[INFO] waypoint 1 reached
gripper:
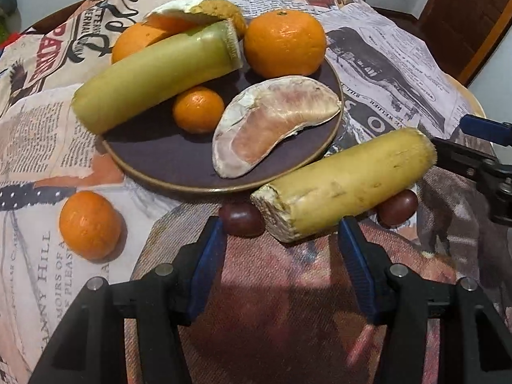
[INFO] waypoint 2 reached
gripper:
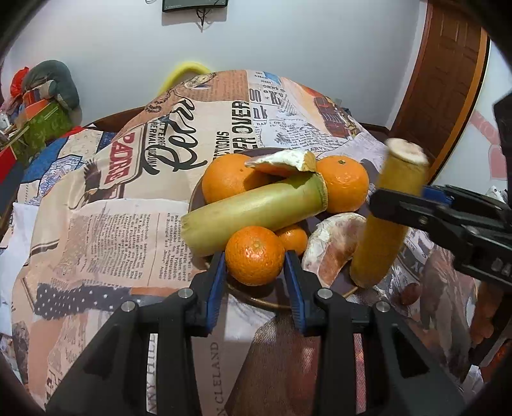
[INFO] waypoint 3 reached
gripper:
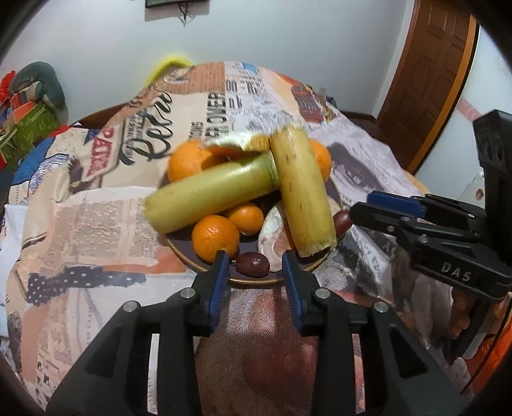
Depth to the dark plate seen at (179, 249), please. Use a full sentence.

Seen from the camera, the dark plate seen at (179, 249) lies at a depth of 14.8cm.

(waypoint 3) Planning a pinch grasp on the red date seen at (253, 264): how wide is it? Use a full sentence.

The physical width of the red date seen at (253, 264) comes out to 2.6cm.

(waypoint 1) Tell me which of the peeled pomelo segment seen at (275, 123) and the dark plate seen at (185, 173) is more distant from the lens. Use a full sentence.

Of the pair the peeled pomelo segment seen at (275, 123) and the dark plate seen at (185, 173), the one farther out is the peeled pomelo segment.

